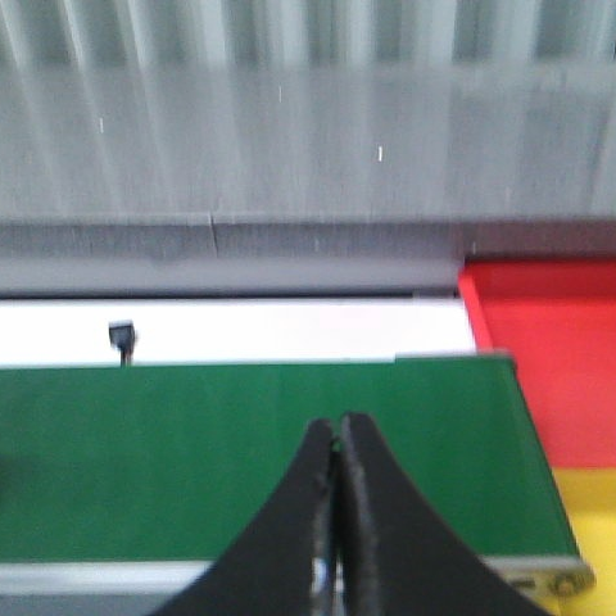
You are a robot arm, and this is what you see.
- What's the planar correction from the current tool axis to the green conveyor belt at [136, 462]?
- It's 11.3 cm to the left and 13.6 cm down in the gripper's frame.
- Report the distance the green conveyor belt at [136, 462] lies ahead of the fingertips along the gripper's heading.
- 19.2 cm in the pointing direction.
